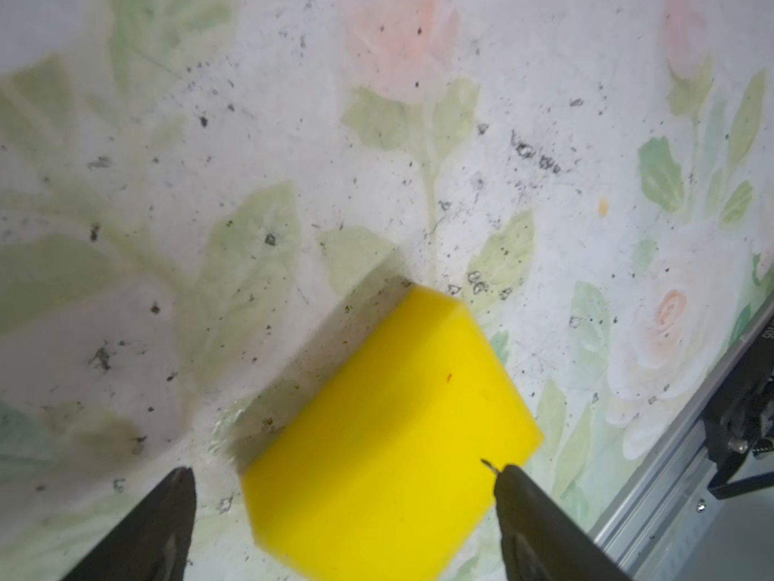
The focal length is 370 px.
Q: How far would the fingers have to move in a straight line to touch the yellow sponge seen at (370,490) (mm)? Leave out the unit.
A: 19
